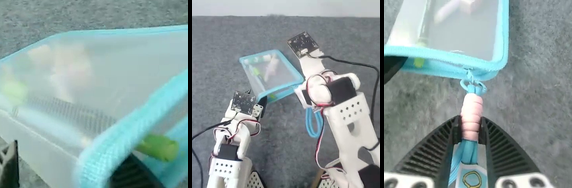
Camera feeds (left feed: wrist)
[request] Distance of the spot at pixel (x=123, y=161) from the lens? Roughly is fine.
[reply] Roughly 11 cm.
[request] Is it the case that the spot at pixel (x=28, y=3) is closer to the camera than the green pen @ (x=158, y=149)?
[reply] Nope
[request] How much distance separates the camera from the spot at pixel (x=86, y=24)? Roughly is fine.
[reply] 35 cm or so.
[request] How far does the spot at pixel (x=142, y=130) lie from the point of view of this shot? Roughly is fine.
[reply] 11 cm from the camera.
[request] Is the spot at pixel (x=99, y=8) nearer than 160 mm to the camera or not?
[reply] Nope
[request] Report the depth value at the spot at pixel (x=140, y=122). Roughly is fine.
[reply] Estimated at 11 cm.
